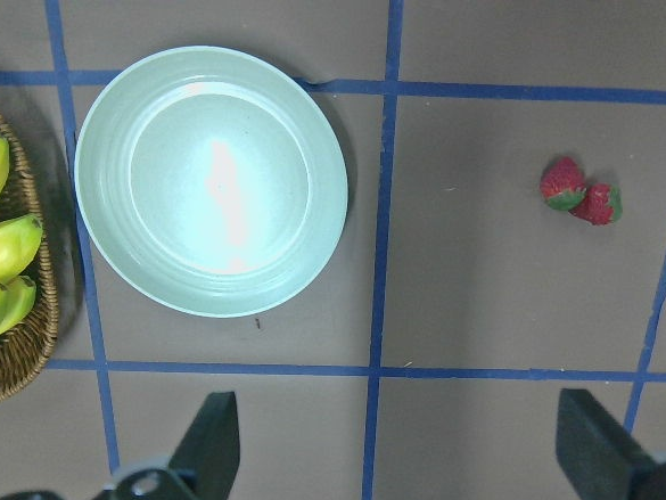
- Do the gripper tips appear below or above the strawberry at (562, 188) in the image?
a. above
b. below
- b. below
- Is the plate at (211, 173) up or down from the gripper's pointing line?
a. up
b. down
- a. up
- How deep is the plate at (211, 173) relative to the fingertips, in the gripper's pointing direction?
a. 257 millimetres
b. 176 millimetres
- a. 257 millimetres
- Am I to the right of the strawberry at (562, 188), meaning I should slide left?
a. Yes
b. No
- b. No
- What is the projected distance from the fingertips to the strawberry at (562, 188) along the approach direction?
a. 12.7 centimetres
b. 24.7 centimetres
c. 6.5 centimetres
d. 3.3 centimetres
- b. 24.7 centimetres
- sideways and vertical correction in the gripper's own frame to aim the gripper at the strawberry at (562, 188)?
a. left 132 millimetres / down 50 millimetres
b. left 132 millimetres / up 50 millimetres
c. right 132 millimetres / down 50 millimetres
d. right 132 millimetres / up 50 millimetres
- d. right 132 millimetres / up 50 millimetres
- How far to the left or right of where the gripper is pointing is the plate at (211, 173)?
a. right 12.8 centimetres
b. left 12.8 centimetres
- b. left 12.8 centimetres
